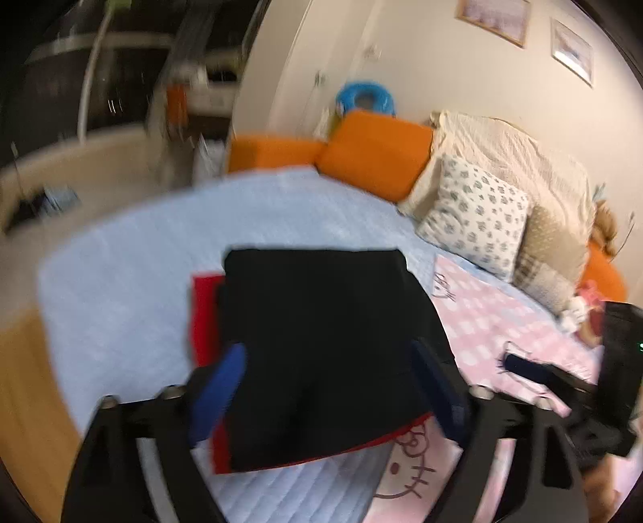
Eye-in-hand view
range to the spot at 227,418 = 0.139 meters
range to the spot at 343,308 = 0.233 meters
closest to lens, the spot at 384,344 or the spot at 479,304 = the spot at 384,344
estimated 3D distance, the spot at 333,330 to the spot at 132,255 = 0.371 meters
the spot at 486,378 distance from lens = 0.350 meters
